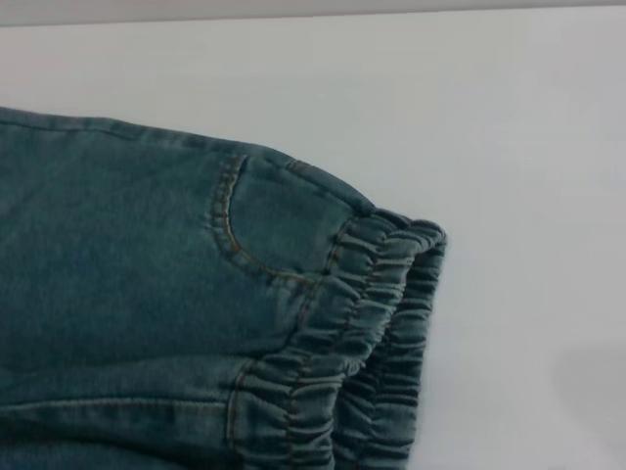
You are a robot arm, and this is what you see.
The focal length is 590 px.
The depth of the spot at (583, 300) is 29.1 cm.
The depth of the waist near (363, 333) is 27.0 cm.
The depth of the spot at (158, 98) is 41.2 cm.
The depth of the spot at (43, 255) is 34.3 cm.
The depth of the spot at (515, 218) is 32.1 cm.
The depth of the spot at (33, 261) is 34.1 cm.
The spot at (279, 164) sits 34.6 cm from the camera.
